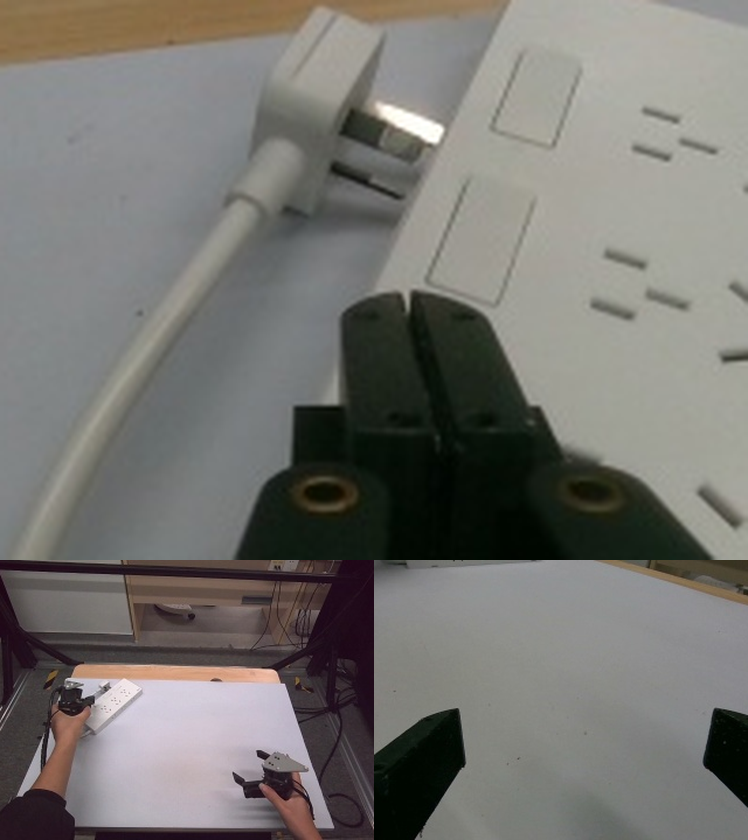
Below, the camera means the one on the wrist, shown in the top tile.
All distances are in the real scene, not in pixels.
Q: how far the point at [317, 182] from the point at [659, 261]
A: It's about 0.072 m.
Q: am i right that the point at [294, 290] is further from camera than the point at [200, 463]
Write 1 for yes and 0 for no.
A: 1
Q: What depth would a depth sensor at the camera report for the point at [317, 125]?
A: 0.168 m, roughly.
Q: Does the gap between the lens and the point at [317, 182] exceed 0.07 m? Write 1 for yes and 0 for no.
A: 1
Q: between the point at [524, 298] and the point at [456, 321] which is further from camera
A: Farther: the point at [524, 298]
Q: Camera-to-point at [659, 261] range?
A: 0.160 m or so.
